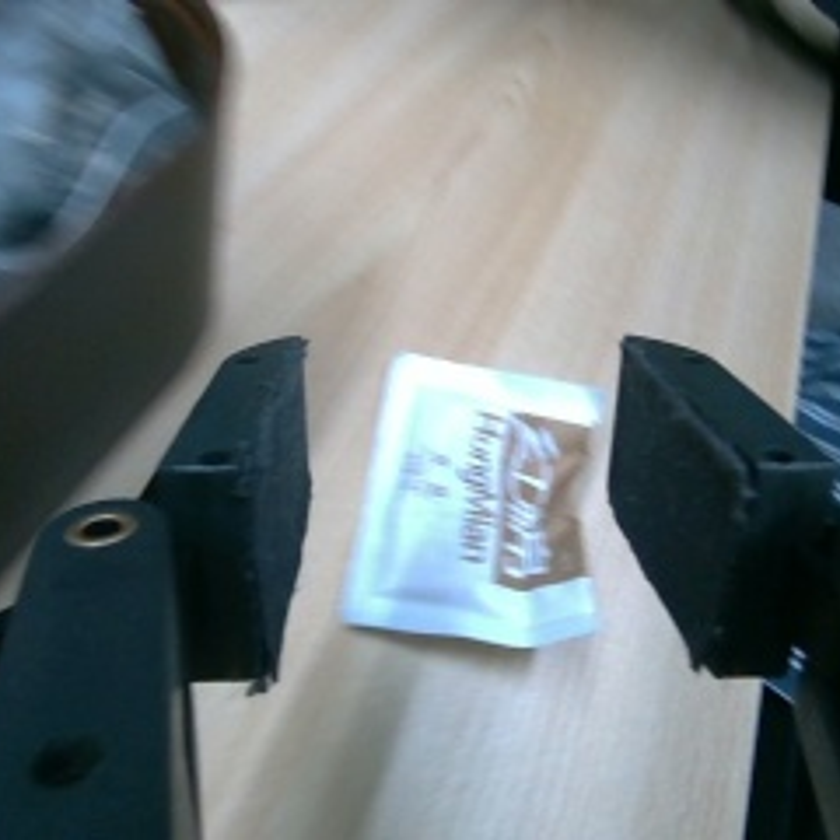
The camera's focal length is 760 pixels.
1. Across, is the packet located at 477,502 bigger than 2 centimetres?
Yep
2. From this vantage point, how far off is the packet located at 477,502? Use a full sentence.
Along the camera's viewing axis, the packet located at 477,502 is 0.172 metres out.
